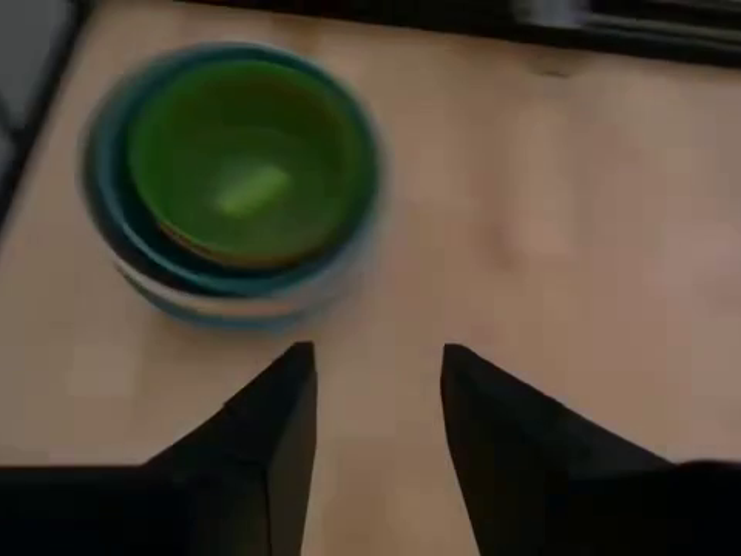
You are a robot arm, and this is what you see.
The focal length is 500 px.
Question: Check whether the lime green bowl at pixel (250, 156) measures more than 5.9 cm from side to side.
Answer: yes

